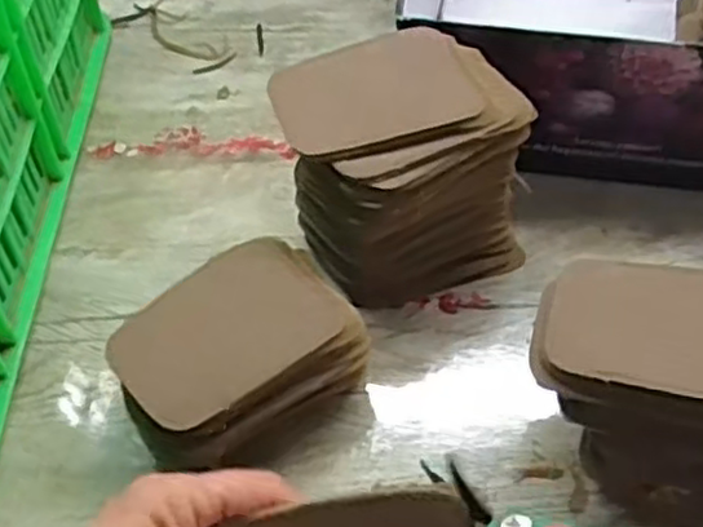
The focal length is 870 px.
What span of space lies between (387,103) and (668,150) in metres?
0.217

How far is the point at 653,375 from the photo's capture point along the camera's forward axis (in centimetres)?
39.9

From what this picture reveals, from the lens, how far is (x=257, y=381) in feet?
1.499

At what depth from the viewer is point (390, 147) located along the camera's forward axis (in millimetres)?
490

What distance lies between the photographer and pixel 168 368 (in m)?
0.457

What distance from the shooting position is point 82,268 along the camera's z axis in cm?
59.1

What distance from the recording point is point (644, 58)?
53.7 centimetres

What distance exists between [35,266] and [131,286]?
0.064 meters

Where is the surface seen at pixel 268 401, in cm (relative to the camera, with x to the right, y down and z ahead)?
(-4.4, 7.2, 45.9)

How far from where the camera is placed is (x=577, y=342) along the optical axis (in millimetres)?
421

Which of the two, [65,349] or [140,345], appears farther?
[65,349]

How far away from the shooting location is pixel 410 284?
55.2 cm

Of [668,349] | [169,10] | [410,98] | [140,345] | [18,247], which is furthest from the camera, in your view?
[169,10]

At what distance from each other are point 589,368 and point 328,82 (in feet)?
0.771

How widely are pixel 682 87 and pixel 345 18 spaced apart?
0.332 m

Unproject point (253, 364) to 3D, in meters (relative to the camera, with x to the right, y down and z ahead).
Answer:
(-0.051, 0.053, 0.461)

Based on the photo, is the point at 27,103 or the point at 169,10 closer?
the point at 27,103

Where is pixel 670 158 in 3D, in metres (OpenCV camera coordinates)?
(0.223, -0.074, 0.599)

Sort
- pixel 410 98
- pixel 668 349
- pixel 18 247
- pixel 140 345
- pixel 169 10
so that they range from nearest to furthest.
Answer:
1. pixel 668 349
2. pixel 140 345
3. pixel 410 98
4. pixel 18 247
5. pixel 169 10

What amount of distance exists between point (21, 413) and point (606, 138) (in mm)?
417

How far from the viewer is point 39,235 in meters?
0.595

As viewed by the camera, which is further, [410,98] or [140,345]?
[410,98]

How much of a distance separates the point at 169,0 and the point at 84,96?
0.528 feet
